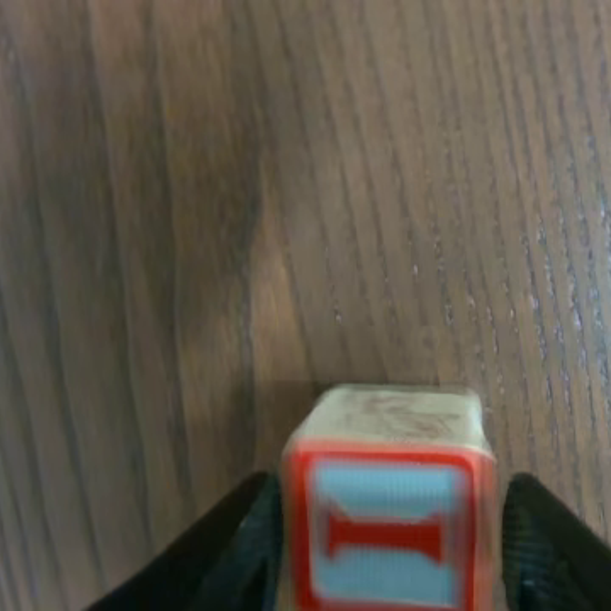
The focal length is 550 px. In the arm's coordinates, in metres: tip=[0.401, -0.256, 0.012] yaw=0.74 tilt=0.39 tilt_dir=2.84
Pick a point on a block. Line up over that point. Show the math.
Block: pixel (389, 474)
Spot straight below the gripper: (382, 501)
Error right in the image ~ 0.004 m
Error up in the image ~ 0.011 m
Image right, in the arm's axes = (cos(yaw), sin(yaw)) = (cos(0.74), sin(0.74)) = (0.738, 0.674)
Image up, in the arm's axes = (-sin(yaw), cos(yaw)) = (-0.674, 0.738)
Move = error right * image right + error up * image up = 0.004 * (0.738, 0.674) + 0.011 * (-0.674, 0.738) = (-0.004, 0.011) m
Target = tip + move = (0.401, -0.256) + (-0.004, 0.011) = (0.397, -0.245) m
Length of the move = sqrt((-0.004)**2 + 0.011**2) = 0.012 m
Lined up already (within 0.02 m)? 0.012 < 0.02, so yes
